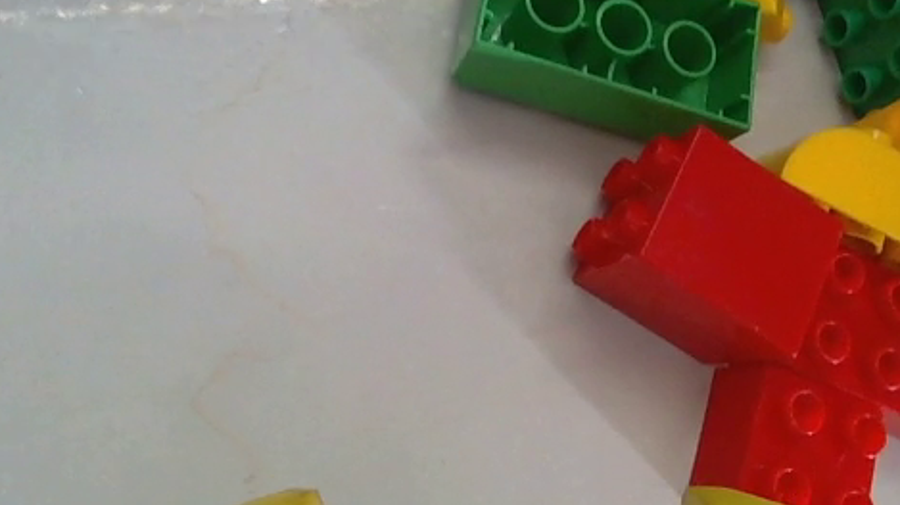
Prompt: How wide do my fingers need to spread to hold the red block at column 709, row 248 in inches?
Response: 2.0in.

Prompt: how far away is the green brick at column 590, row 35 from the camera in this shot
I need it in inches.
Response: 6.3in.

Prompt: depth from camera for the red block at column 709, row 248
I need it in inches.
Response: 5.7in.

